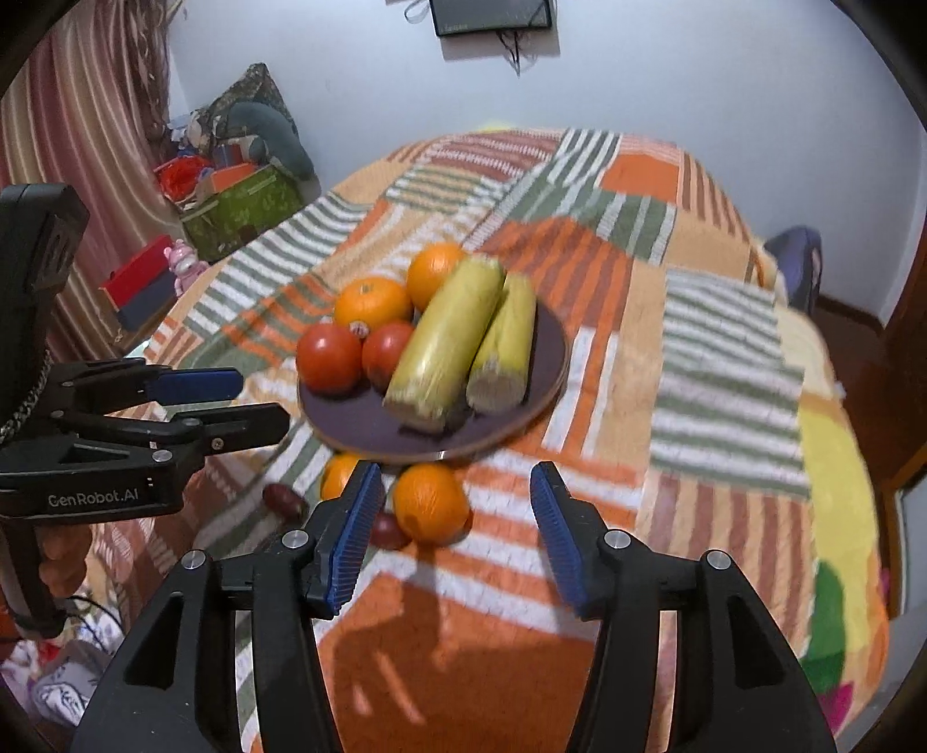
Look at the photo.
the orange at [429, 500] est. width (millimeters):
33
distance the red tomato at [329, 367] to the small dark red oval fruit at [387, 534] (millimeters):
112
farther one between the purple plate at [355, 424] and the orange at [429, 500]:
purple plate
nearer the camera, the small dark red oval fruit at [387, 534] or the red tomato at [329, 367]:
small dark red oval fruit
